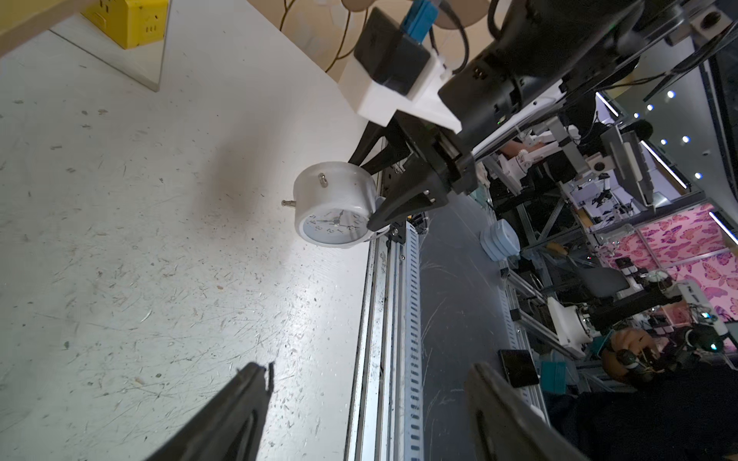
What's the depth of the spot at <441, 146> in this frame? 21.3 centimeters
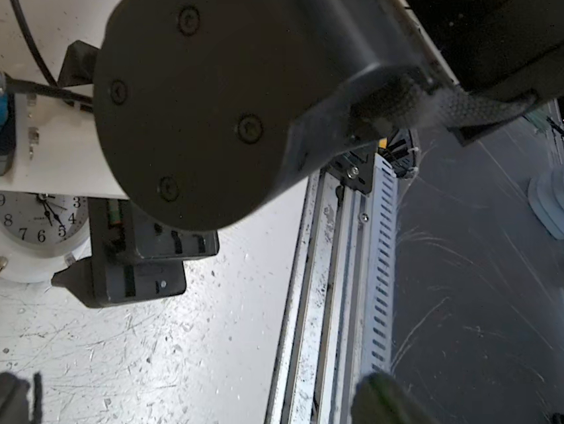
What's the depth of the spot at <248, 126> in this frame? 9.8 centimeters
